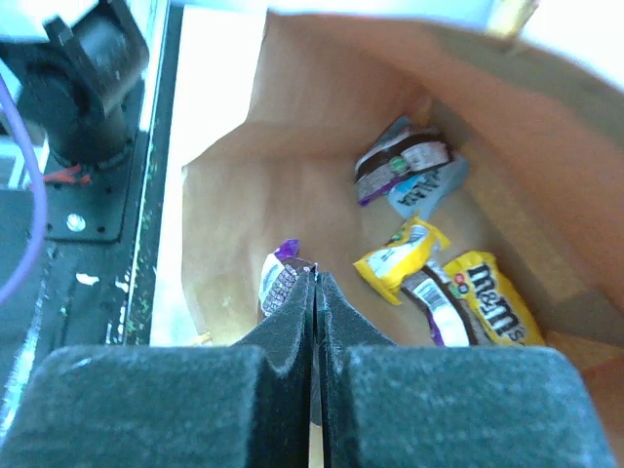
[INFO] line length the spot at (47, 258) to the spot at (128, 302) (millimeters): 74
[INFO] the spot at (417, 446) distance from lens (millimeters): 30
[INFO] additional distance the yellow candy packet @ (397, 260) beyond the spot at (564, 362) (millimeters): 323
[INFO] silvery-blue wrapper position in the image: (431, 187)
